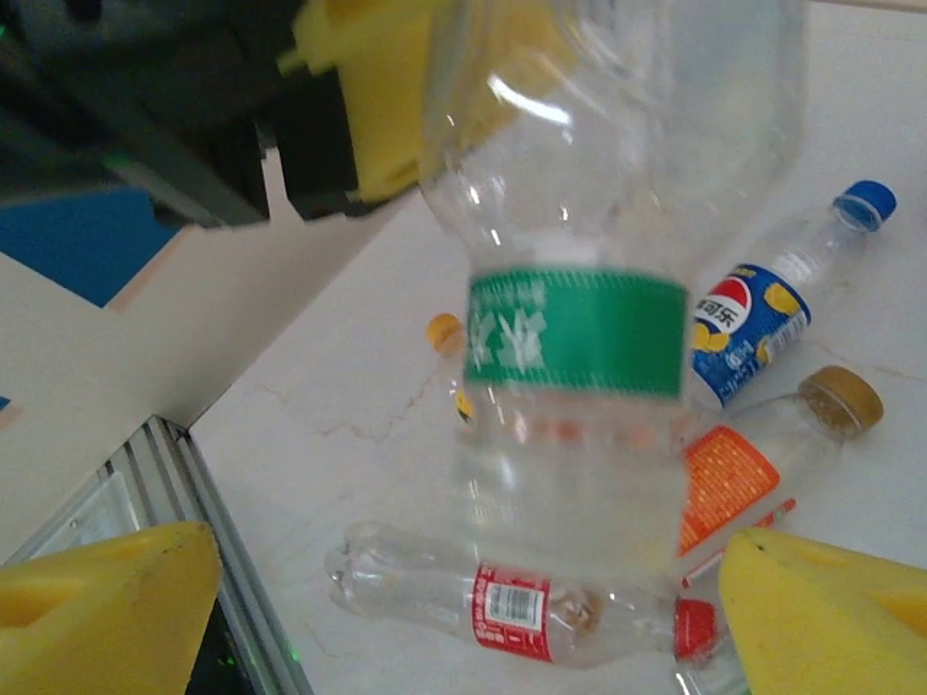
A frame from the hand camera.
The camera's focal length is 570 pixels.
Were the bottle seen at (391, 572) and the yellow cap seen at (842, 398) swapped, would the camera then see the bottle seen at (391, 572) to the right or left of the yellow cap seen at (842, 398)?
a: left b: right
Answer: b: right
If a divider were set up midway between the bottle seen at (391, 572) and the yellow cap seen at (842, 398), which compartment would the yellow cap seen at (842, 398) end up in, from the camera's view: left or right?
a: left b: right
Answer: b: right
